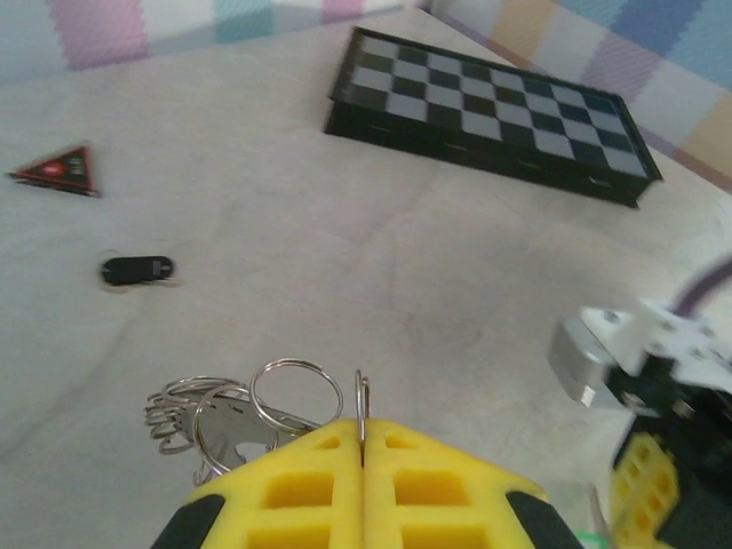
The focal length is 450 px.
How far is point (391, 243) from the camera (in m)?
0.389
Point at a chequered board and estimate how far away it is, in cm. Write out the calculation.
Pixel: (403, 80)
Opposite edges: (354, 68), (631, 138)
Size in pixels = √((631 - 354)² + (138 - 68)²) = 286 px
Physical size ≈ 32.6 cm
Distance = focal length × physical size / size in pixels = 450 × 32.6 / 286 = 51.3 cm
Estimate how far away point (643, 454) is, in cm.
22.4
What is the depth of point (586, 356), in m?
0.184
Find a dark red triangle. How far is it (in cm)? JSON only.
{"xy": [66, 172], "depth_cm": 36.1}
